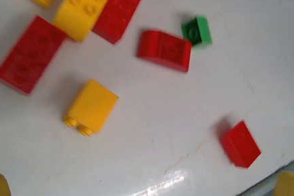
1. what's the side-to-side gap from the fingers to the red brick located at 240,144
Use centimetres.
It comes to 11.7 centimetres to the right.
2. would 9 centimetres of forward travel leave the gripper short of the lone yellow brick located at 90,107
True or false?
True.
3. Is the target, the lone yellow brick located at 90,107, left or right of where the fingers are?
The lone yellow brick located at 90,107? left.
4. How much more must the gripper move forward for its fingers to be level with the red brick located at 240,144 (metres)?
0.180 metres.
